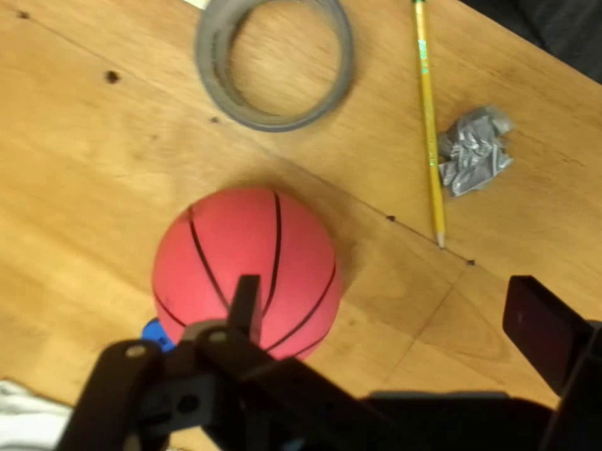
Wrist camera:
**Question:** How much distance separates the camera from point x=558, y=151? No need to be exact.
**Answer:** About 31cm

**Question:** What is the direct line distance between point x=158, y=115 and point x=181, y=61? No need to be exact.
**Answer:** About 4cm

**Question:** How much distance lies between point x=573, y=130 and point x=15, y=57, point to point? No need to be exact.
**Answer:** About 39cm

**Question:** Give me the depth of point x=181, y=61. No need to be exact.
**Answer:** About 32cm

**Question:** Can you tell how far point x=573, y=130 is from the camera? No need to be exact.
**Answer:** About 31cm

